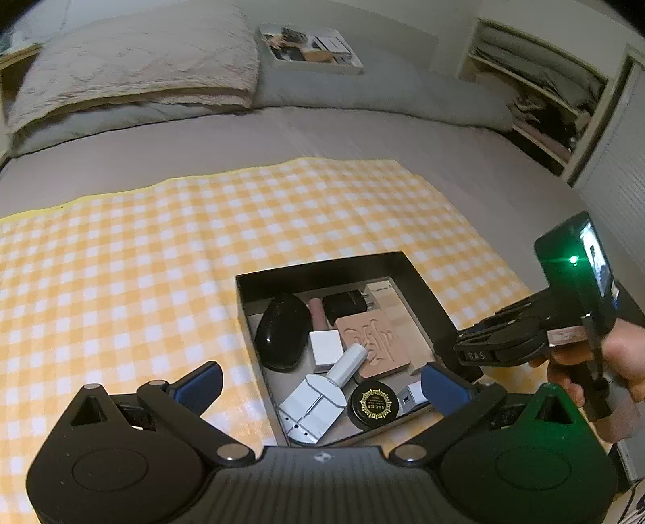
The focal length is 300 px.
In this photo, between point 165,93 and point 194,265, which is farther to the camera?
point 165,93

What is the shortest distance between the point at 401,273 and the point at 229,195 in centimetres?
31.0

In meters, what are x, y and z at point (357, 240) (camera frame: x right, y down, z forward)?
(0.054, -0.081, 0.453)

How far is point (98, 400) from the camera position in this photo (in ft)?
0.23

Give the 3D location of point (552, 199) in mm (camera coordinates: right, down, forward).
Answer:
(858, -348, 833)

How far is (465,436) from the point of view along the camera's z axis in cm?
6.7

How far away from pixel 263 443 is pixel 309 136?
27.27 inches

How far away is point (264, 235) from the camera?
1.403 ft

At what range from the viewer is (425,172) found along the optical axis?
2.230ft

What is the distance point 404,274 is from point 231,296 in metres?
0.21

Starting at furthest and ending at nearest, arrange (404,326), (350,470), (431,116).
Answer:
(431,116) > (404,326) > (350,470)

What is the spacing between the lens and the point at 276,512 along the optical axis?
0.140 ft

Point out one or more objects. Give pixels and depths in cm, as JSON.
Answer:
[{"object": "bed", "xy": [363, 133], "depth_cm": 76.3}, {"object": "yellow checked cloth", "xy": [141, 250], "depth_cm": 36.4}, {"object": "small white plug", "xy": [409, 397], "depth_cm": 27.4}, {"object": "black box", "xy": [322, 266], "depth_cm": 32.4}]

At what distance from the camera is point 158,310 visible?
316 millimetres

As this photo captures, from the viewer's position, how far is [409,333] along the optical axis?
0.34 meters

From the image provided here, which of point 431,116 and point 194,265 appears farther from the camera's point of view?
point 431,116

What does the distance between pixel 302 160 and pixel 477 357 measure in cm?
49.7

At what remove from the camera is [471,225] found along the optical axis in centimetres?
57.0
